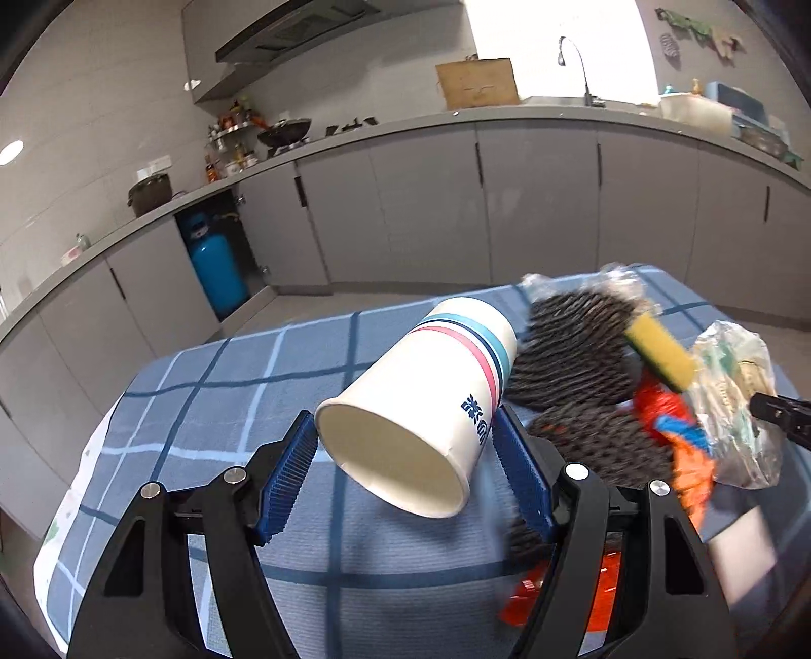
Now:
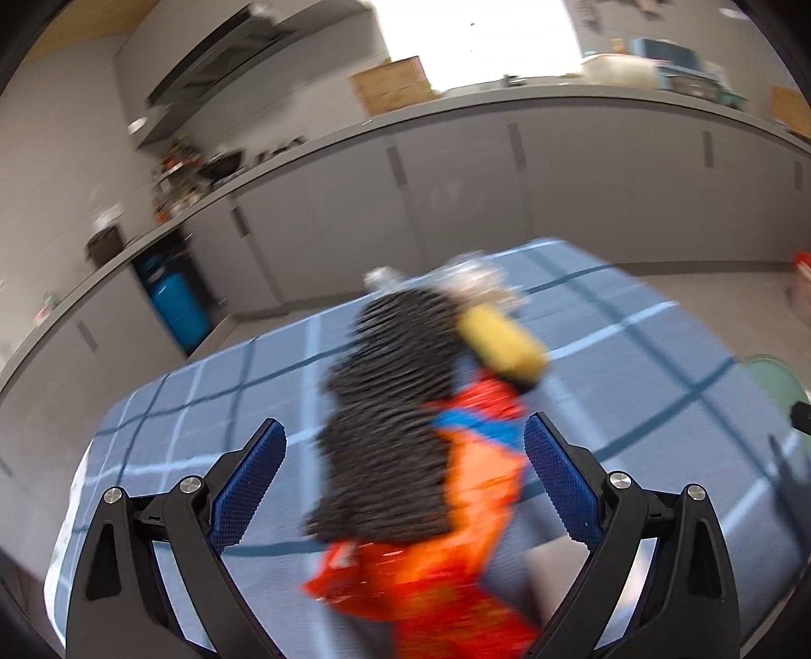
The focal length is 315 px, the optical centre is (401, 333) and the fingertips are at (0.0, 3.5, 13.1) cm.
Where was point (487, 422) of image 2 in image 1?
[690, 428]
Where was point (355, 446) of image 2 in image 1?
[593, 447]
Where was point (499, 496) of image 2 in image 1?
[703, 493]
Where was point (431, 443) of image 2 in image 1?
[661, 446]
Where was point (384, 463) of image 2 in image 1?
[635, 464]
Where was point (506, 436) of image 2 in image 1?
[702, 443]
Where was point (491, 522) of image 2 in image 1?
[699, 515]
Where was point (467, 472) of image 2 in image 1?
[684, 472]
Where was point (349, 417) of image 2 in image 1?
[573, 418]
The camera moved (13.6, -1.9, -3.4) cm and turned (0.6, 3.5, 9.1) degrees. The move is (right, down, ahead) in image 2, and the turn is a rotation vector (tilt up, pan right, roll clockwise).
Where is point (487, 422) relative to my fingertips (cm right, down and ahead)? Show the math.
Match in image 1: (690, 428)
Lens distortion: too large to triangulate
Depth by eye ~ 17.6 cm
Right of the camera ~ 5.1 cm
Down from the camera ~ 5.3 cm
Offset = (right, down, depth) - fingertips = (5.1, 5.3, 17.6) - (0.0, 3.5, 13.1) = (5.1, 1.8, 4.5) cm
Between the fingers? no
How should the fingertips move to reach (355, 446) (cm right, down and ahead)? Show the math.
Match in image 1: (593, 447)
Lens distortion: too large to triangulate
Depth by eye ~ 18.9 cm
Right of the camera ~ -3.0 cm
Down from the camera ~ 7.2 cm
Offset = (right, down, depth) - fingertips = (-3.0, 7.2, 18.9) - (0.0, 3.5, 13.1) = (-3.0, 3.7, 5.8) cm
Between the fingers? no
